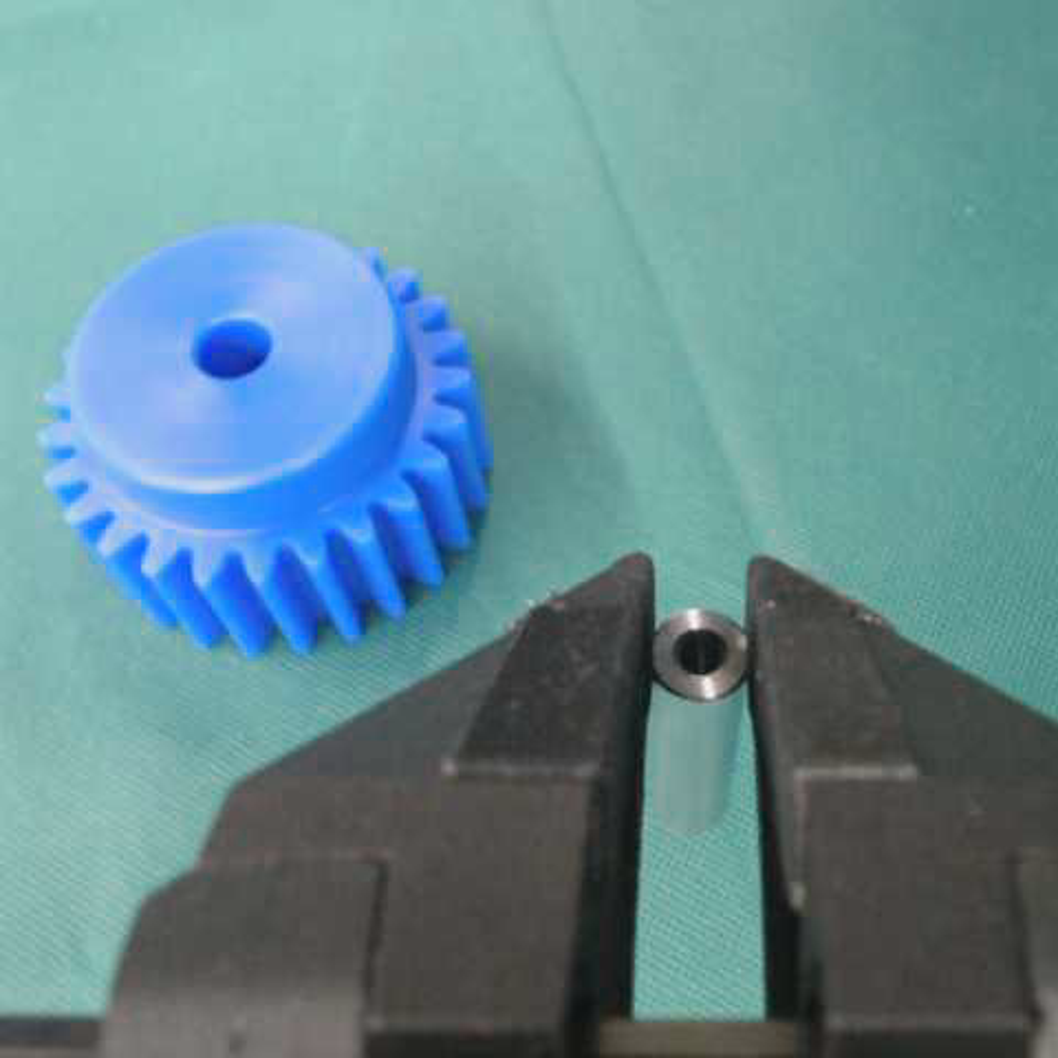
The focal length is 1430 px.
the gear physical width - 7.8cm.
